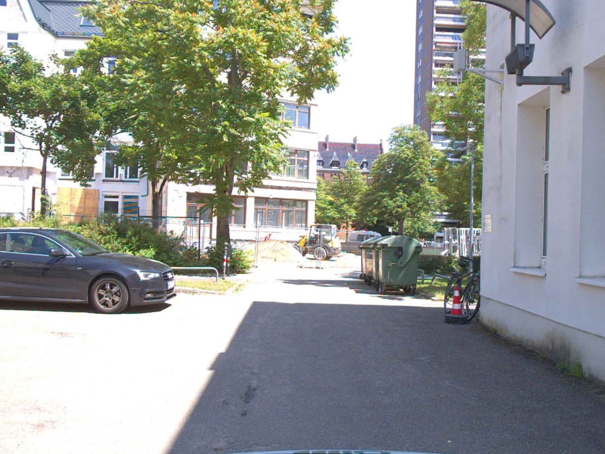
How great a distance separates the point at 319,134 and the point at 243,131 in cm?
3475

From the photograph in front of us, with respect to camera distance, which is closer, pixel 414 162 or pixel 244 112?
pixel 244 112

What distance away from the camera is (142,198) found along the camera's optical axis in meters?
52.9

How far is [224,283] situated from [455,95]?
1216cm

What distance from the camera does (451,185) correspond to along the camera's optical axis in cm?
2576

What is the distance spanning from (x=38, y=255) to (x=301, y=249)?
111 feet

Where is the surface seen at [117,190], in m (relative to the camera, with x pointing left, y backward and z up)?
(16.03, -53.00, 3.06)

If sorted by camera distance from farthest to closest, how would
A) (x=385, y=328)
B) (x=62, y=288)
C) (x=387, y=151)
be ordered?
(x=387, y=151) > (x=62, y=288) > (x=385, y=328)

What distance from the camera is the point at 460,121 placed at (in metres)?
21.7

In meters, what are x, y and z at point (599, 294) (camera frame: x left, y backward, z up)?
(-3.12, -6.40, -0.68)

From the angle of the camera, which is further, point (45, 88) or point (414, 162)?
point (414, 162)

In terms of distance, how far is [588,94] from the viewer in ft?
22.2

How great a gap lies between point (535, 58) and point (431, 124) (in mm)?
15505

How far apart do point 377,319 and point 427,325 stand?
92 cm

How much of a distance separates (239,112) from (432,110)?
7.44 m

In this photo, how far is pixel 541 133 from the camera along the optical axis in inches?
345

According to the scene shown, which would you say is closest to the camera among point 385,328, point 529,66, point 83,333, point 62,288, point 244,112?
point 529,66

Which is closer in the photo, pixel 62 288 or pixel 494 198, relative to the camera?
pixel 494 198

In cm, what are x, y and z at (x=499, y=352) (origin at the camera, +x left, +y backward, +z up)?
(-255, -787, -155)

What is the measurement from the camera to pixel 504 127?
9.40 metres

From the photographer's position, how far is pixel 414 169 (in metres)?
65.6

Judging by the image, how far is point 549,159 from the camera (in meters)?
8.63

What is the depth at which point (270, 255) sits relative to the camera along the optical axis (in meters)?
41.0
